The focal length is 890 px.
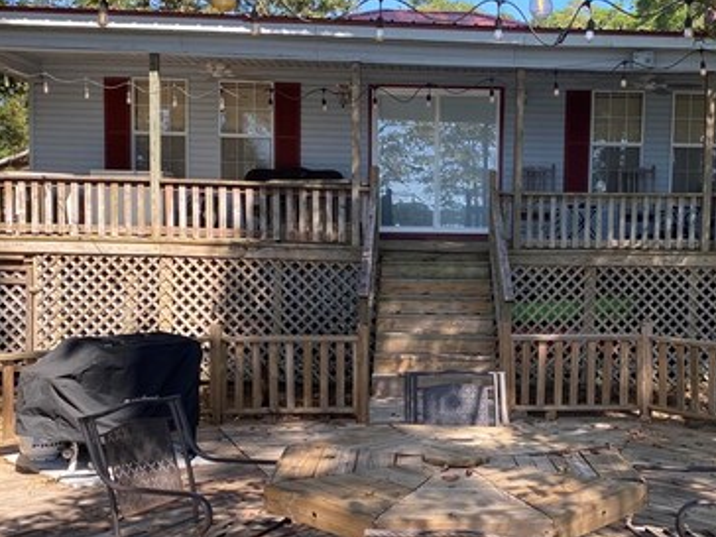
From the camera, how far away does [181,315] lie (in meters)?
12.6

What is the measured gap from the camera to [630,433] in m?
8.93

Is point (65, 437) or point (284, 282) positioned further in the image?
point (284, 282)

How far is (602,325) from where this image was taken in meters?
12.3

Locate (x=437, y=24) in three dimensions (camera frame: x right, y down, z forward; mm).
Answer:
(1089, -3294, 12186)

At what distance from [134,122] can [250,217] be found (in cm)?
347

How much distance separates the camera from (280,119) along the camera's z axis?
14.6 metres

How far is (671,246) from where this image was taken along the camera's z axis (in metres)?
12.1

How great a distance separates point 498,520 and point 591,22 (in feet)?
29.6

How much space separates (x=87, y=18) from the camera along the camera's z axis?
1199 cm

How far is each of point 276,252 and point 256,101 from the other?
346 centimetres

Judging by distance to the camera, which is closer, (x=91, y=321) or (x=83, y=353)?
(x=83, y=353)

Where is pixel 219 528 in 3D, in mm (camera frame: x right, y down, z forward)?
(-924, 1749, 6110)

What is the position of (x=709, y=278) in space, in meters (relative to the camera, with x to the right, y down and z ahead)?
(4.94, 0.13, 12.15)

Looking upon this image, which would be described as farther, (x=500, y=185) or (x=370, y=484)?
(x=500, y=185)

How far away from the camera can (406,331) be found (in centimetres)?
1097

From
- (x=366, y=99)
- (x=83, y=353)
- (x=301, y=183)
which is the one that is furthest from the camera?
(x=366, y=99)

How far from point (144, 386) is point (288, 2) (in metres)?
24.4

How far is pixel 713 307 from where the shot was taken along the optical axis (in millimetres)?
12473

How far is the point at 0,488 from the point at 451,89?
9.48 meters

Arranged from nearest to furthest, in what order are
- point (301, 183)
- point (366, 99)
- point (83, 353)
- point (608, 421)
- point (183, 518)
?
point (183, 518) < point (83, 353) < point (608, 421) < point (301, 183) < point (366, 99)

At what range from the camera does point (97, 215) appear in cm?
1297

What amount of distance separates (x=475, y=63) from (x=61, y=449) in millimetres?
7314
